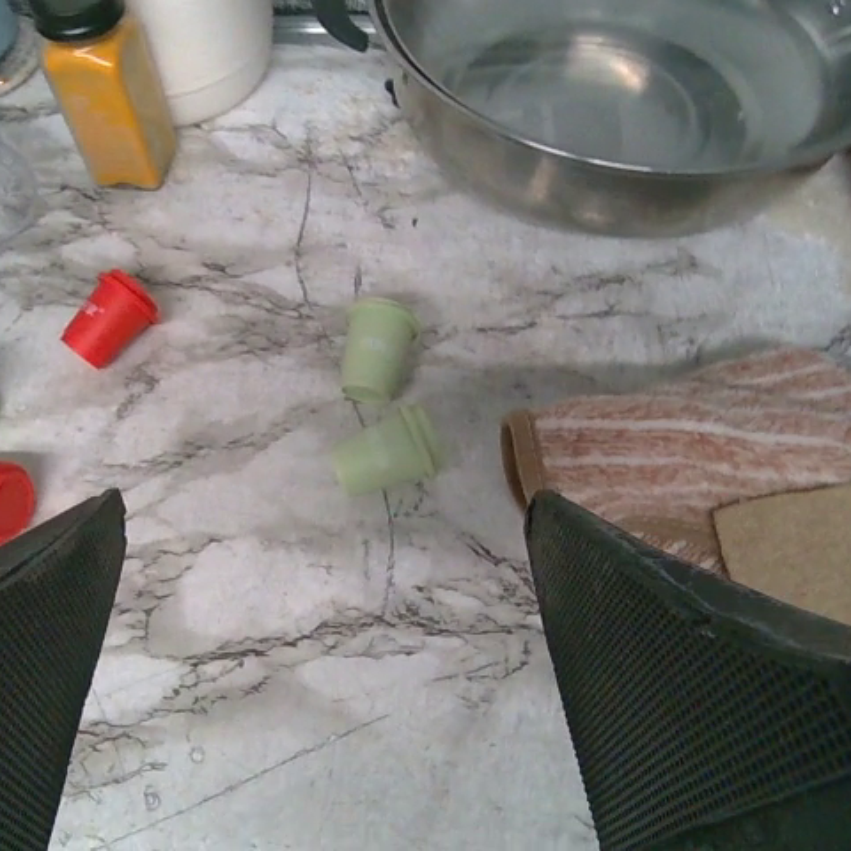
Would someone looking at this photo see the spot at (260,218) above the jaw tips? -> Yes.
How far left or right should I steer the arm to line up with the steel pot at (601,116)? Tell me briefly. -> 16.7 cm to the right to line up with the steel pot at (601,116).
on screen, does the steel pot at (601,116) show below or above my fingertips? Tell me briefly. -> In the image, the steel pot at (601,116) is above the fingertips.
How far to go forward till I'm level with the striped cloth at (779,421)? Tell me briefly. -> That'd be 8.7 cm.
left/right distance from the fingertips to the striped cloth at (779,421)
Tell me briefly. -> 17.2 cm to the right, roughly.
